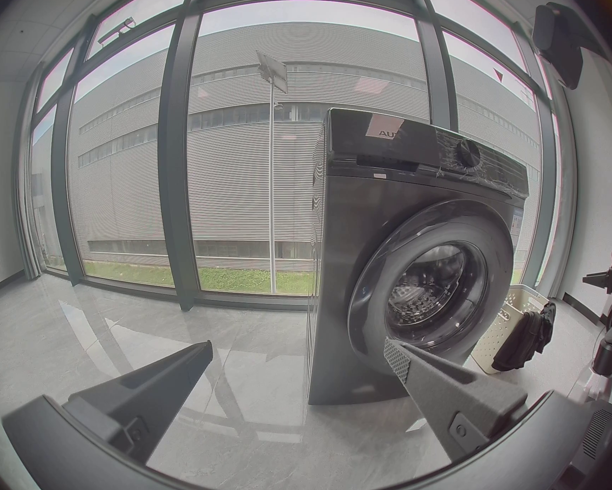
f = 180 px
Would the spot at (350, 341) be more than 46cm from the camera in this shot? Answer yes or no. No.
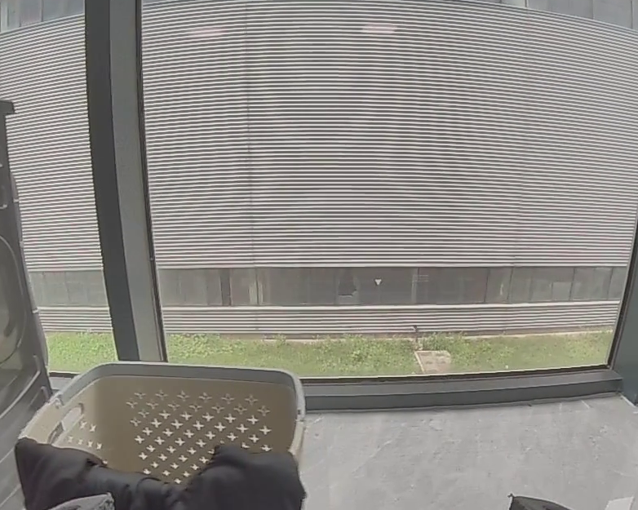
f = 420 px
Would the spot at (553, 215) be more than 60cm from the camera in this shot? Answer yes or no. Yes.
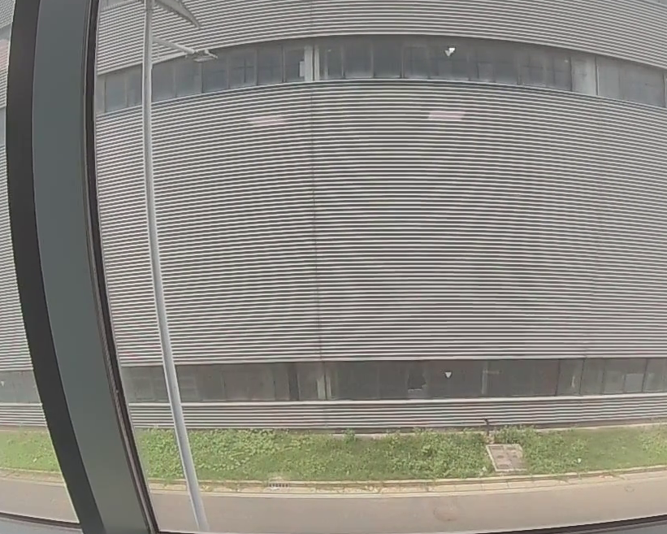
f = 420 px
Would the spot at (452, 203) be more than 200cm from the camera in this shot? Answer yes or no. No.
